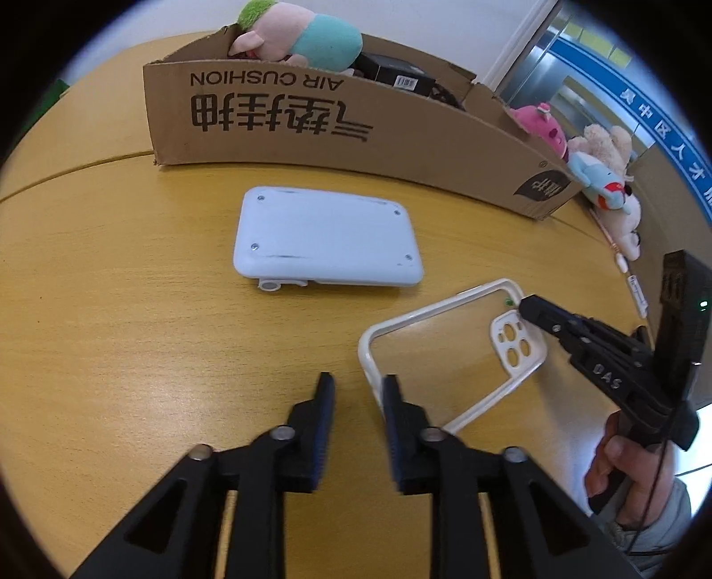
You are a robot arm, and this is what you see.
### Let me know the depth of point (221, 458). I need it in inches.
Approximately 2.7 inches.

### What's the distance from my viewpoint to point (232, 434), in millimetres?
It's about 107 millimetres away.

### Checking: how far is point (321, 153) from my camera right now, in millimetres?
The depth is 176 millimetres.

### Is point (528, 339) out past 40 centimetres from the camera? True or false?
false

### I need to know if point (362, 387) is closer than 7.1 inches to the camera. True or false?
true

